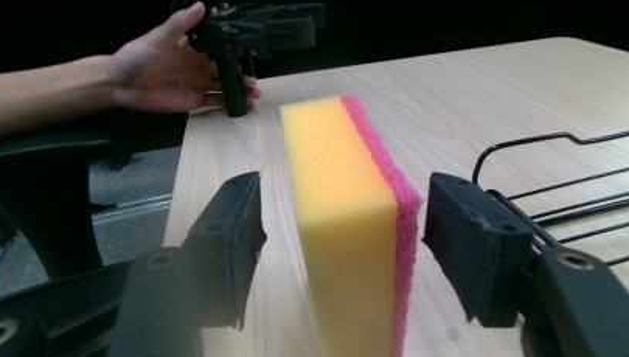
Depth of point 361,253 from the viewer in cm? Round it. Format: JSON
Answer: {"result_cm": 9}
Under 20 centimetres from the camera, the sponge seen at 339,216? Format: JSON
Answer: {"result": true}
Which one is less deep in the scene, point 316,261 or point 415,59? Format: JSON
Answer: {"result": "point 316,261"}
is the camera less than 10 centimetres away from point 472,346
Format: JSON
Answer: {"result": false}
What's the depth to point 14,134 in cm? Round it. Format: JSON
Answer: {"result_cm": 35}
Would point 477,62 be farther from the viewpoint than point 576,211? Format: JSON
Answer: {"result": true}
